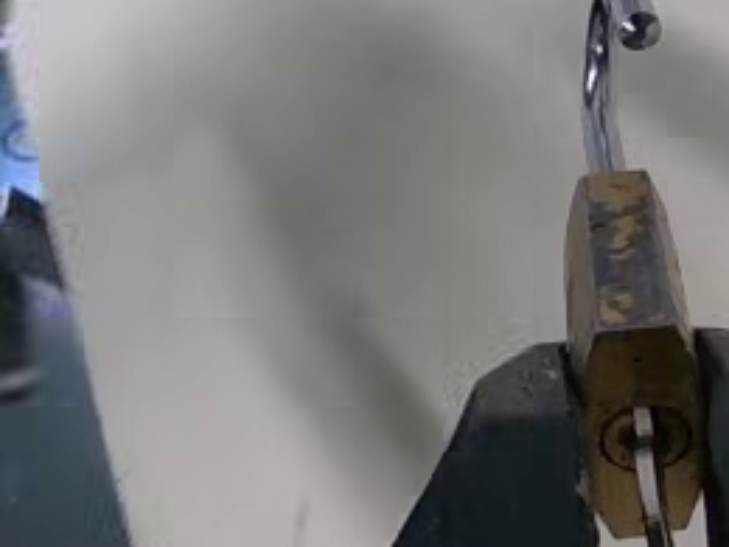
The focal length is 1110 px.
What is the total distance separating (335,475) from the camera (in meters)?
0.205

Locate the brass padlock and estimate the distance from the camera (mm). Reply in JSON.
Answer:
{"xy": [626, 259], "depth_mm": 98}

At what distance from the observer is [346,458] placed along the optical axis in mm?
205

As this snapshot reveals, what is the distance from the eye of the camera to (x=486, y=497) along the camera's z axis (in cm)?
7.2

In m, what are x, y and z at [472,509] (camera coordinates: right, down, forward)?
(0.007, 0.015, 0.072)

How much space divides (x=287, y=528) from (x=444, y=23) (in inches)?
4.41

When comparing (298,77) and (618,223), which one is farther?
(298,77)

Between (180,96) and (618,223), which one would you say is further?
(180,96)

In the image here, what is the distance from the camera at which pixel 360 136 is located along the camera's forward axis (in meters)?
0.245

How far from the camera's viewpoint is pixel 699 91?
0.183 metres

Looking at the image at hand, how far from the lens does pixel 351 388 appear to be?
0.695 feet

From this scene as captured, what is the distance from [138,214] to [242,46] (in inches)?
2.05

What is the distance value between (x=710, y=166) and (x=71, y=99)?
0.241m

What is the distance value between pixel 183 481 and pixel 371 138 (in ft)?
0.269

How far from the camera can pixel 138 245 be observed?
29.2 cm

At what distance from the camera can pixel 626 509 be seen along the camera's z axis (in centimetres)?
9.3

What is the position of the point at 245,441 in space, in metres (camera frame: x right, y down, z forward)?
(-0.023, 0.034, 0.227)
